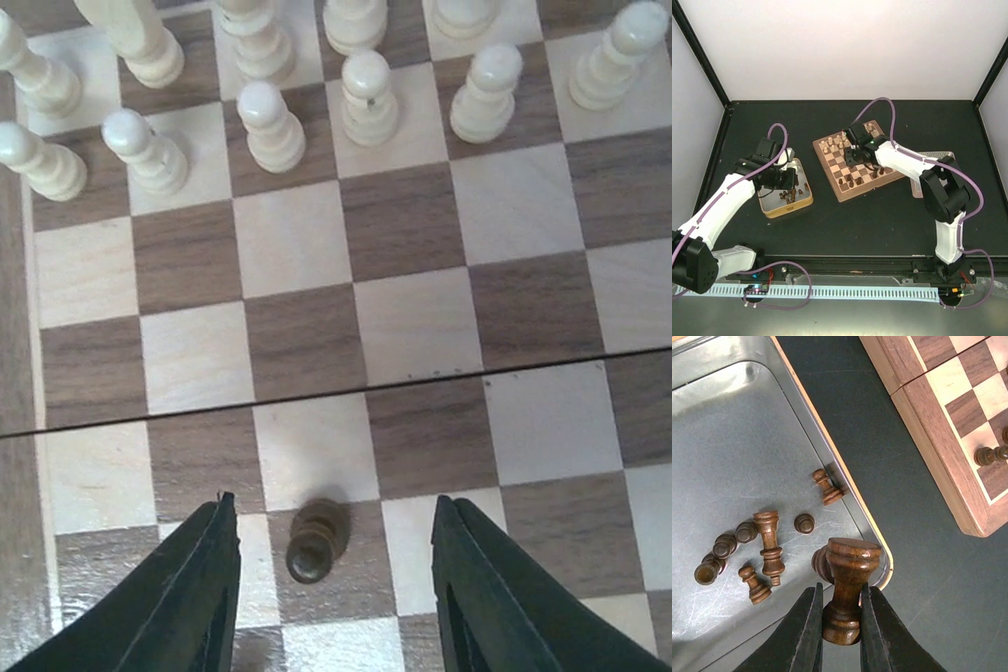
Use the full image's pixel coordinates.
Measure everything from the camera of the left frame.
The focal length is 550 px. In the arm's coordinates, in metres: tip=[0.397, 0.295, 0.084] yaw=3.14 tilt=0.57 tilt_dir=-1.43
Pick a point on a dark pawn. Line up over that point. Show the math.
Dark pawn: at (315, 543)
Where the gripper would land: (351, 486)
Offset right in the image ≈ -0.006 m
Offset up in the image ≈ -0.009 m
Image right, in the arm's axes = (cos(yaw), sin(yaw)) = (cos(3.14), sin(3.14)) = (-1.000, 0.002)
Image up, in the arm's axes = (-sin(yaw), cos(yaw)) = (-0.002, -1.000)
Move = offset right × image right + offset up × image up = -0.006 × (-1.000, 0.002) + (-0.009) × (-0.002, -1.000) = (0.006, 0.009) m
Target = tip + move = (0.397, 0.295) + (0.006, 0.009) = (0.403, 0.304) m
Distance to move = √(0.006² + 0.009²) = 0.011 m
Lined up before the move (within 0.02 m)? 0.011 < 0.02, so yes
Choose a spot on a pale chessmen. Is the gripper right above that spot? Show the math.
Pale chessmen: at (271, 129)
Where the gripper would land: (351, 486)
Offset right in the image ≈ -0.017 m
Offset up in the image ≈ 0.090 m
Image right, in the arm's axes = (cos(yaw), sin(yaw)) = (cos(3.14), sin(3.14)) = (-1.000, 0.002)
Image up, in the arm's axes = (-sin(yaw), cos(yaw)) = (-0.002, -1.000)
Move = offset right × image right + offset up × image up = -0.017 × (-1.000, 0.002) + 0.090 × (-0.002, -1.000) = (0.017, -0.090) m
Target = tip + move = (0.397, 0.295) + (0.017, -0.090) = (0.414, 0.205) m
Distance to move = √(0.017² + (-0.090)²) = 0.092 m
Lined up (within 0.02 m)? 0.092 ≥ 0.02, so no
